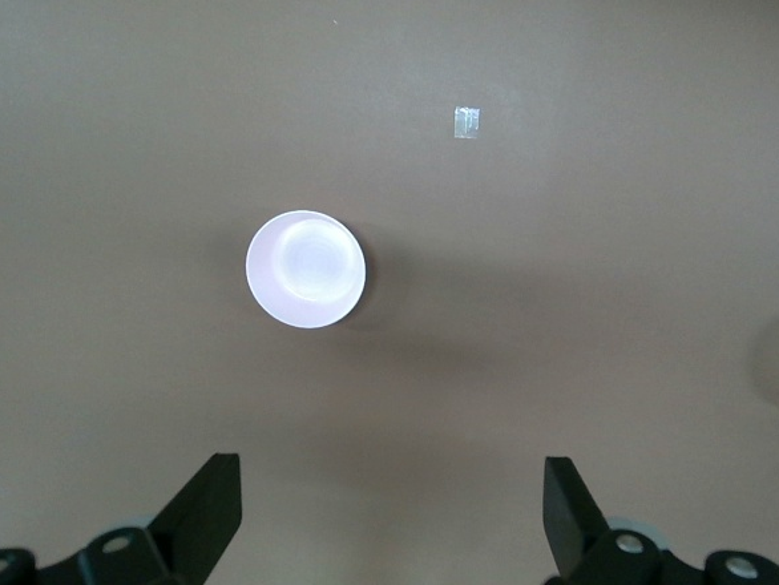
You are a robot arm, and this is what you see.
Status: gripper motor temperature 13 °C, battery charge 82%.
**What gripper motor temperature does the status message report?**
13 °C

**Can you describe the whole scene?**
A round, pale container, white with a slight lilac tint, sits on a plain grey-brown surface and casts a soft shadow to the right. A small shiny clear or silvery patch, like a piece of tape, is on the surface above and to the right of it. Two dark gripper fingers reach in from the bottom corners.

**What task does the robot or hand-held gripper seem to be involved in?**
It seems to be positioned over the surface, possibly to approach or pick up the round pale container.

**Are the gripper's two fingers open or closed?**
The gripper's fingers are open, with a wide gap between them.

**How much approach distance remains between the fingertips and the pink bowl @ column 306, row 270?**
about 39.7 centimetres

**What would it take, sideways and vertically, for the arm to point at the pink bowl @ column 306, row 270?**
12.1 centimetres left and 2.9 centimetres up

